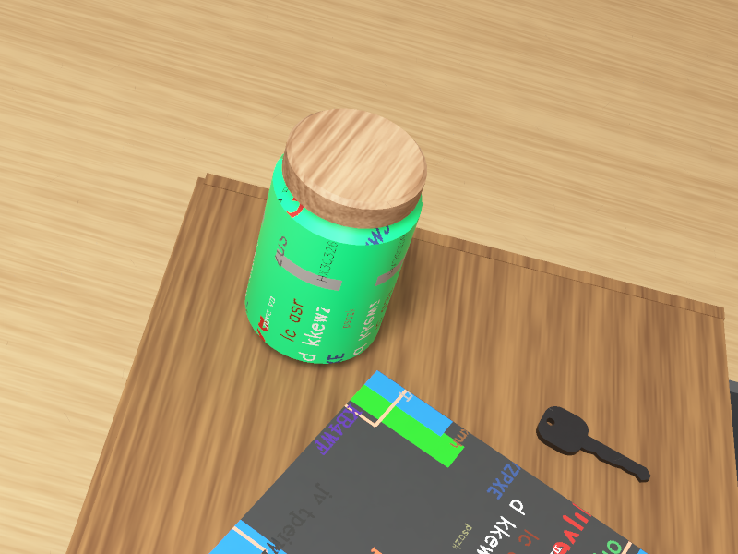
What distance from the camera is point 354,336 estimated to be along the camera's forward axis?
541 millimetres

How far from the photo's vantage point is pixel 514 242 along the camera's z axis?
3.598ft

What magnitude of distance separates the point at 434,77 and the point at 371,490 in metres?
0.790

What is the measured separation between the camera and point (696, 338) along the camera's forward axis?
620mm

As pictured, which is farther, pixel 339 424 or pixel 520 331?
pixel 520 331

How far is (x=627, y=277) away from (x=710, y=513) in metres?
0.566

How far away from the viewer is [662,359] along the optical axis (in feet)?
1.985

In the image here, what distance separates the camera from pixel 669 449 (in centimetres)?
56.8

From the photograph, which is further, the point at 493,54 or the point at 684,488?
the point at 493,54

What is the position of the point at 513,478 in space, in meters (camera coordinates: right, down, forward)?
(0.061, 0.085, 0.516)

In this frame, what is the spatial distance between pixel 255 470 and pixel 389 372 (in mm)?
85

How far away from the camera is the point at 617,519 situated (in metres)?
0.535

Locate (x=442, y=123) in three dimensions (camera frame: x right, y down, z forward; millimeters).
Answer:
(71, -149, 1185)

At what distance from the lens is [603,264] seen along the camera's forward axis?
110.3 centimetres

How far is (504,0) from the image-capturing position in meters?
1.349

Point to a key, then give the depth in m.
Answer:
(577, 439), 0.555 m

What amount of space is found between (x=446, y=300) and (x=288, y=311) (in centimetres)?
10.2

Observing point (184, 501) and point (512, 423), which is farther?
point (512, 423)
